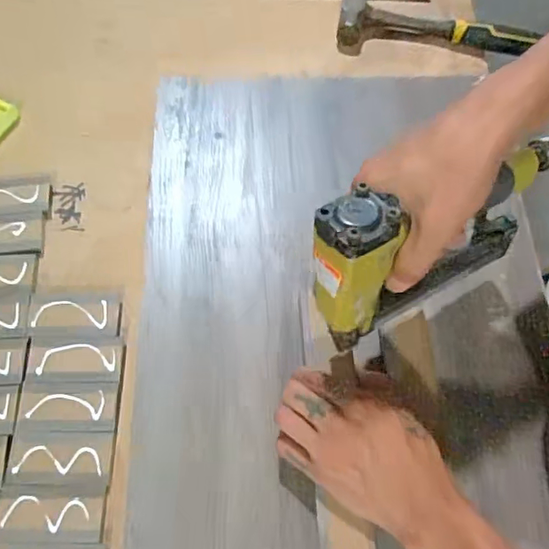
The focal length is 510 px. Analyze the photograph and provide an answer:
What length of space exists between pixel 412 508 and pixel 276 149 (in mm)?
359

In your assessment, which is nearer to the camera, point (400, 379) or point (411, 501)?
point (411, 501)

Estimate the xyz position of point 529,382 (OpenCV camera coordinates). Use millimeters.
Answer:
(215, 92, 434)

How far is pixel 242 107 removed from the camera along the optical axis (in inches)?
21.59

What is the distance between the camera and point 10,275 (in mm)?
459

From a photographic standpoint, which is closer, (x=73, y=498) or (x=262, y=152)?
(x=73, y=498)

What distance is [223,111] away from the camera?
1.805ft

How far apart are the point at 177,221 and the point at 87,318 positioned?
12.7 centimetres

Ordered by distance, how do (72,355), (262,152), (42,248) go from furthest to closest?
(262,152) → (42,248) → (72,355)

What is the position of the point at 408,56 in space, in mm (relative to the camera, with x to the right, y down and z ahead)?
(157, -255, 605)

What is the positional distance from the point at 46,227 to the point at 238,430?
26.9 cm

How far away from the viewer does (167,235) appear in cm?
49.3

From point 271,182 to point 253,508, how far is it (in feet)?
1.00

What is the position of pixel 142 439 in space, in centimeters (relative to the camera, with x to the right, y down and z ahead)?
(-10.7, 13.3, 40.5)

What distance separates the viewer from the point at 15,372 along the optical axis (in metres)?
0.42

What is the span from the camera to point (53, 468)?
0.39 metres

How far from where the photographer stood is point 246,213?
1.672 feet

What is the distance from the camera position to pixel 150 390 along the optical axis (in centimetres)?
42.6

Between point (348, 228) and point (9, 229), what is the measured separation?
1.149 ft

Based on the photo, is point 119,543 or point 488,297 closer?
point 119,543

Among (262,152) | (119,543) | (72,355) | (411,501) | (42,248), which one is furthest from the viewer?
(262,152)

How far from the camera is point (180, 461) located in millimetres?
401

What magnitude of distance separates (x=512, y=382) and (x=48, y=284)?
1.373ft
